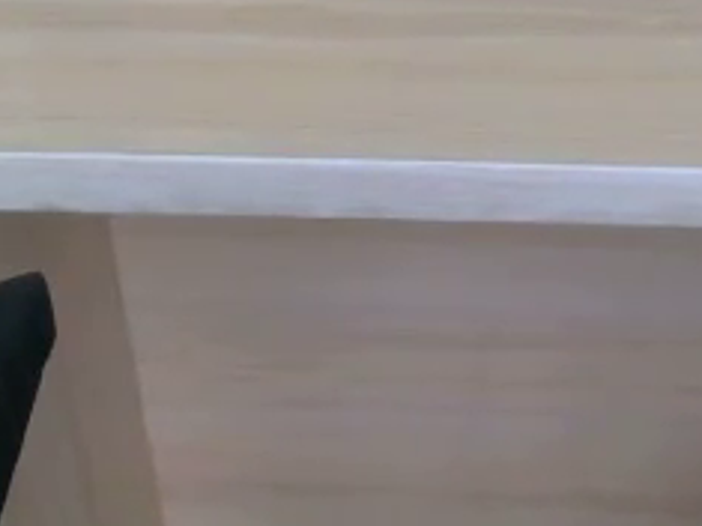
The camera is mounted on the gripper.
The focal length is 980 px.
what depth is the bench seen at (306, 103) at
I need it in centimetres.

approximately 31.9 cm

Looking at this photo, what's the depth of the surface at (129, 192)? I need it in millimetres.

approximately 299 mm

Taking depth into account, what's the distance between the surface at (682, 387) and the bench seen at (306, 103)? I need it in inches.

approximately 26.9 in

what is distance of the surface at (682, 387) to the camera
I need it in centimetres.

approximately 89.5 cm

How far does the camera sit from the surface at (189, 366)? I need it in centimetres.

approximately 91.9 cm

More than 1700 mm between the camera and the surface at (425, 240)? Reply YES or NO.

NO

